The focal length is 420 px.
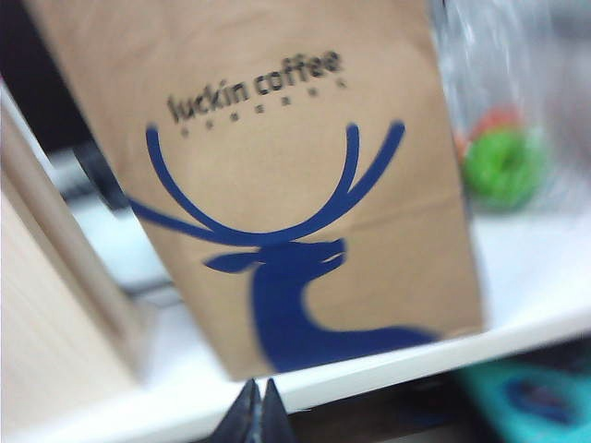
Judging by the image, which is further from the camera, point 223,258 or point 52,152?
point 52,152

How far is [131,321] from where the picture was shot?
43.0cm

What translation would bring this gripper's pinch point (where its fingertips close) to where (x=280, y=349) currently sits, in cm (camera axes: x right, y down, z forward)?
(-0.7, 6.3, 22.9)

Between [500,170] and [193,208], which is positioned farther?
[500,170]

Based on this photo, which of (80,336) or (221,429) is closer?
(221,429)

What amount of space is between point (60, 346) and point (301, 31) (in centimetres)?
31.8

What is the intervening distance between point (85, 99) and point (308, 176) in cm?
14.2

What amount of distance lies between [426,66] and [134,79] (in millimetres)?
167

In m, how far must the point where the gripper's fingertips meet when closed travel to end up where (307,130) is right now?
0.179

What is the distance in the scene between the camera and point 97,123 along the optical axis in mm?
259

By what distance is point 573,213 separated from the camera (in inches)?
15.29

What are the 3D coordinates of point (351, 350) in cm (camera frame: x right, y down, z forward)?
(3.8, 9.8, 31.8)

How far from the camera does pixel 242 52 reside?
9.34 inches

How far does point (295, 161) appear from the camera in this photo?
0.258m

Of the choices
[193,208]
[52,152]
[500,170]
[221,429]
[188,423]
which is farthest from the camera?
[52,152]

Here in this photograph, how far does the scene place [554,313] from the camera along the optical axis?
299 millimetres

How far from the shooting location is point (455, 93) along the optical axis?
1.374ft

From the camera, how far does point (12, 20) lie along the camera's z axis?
671 mm

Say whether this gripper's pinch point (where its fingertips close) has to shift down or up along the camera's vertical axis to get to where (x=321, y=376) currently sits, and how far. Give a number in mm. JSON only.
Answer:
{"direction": "down", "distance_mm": 83}

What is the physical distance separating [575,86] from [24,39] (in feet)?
2.592

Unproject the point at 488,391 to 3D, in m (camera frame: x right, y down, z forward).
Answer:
(0.243, 0.223, 0.548)

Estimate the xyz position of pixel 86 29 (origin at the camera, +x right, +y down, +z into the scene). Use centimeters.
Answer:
(-12.2, -10.8, 24.0)

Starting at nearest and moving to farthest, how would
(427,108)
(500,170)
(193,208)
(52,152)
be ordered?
(427,108) < (193,208) < (500,170) < (52,152)

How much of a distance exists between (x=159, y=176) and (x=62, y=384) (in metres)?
0.234

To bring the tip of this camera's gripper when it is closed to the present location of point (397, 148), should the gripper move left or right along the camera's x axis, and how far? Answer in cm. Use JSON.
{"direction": "right", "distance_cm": 6.6}

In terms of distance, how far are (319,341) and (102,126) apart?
0.211 metres

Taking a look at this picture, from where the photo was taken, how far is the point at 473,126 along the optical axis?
0.423 meters
